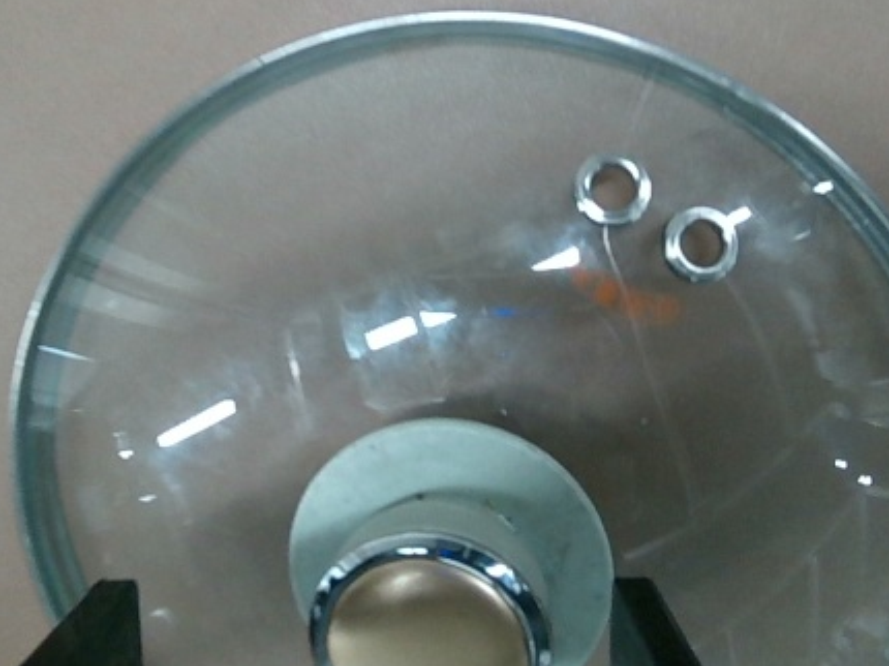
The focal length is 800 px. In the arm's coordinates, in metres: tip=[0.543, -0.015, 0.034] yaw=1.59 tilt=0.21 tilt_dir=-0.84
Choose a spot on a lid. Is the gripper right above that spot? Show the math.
Lid: pixel (530, 228)
Where the gripper would land: (378, 597)
Gap right in the image ≈ 0.028 m
Gap up in the image ≈ 0.070 m
Image right, in the arm's axes = (cos(yaw), sin(yaw)) = (cos(1.59), sin(1.59)) = (-0.019, 1.000)
Image up, in the arm's axes = (-sin(yaw), cos(yaw)) = (-1.000, -0.019)
Move = gap right · image right + gap up · image up = 0.028 · (-0.019, 1.000) + 0.070 · (-1.000, -0.019) = (-0.071, 0.027) m
Goal = tip + move = (0.543, -0.015) + (-0.071, 0.027) = (0.472, 0.012) m
Length of the move = √((-0.071)² + 0.027²) = 0.076 m
Lined up (within 0.02 m)? 0.076 ≥ 0.02, so no
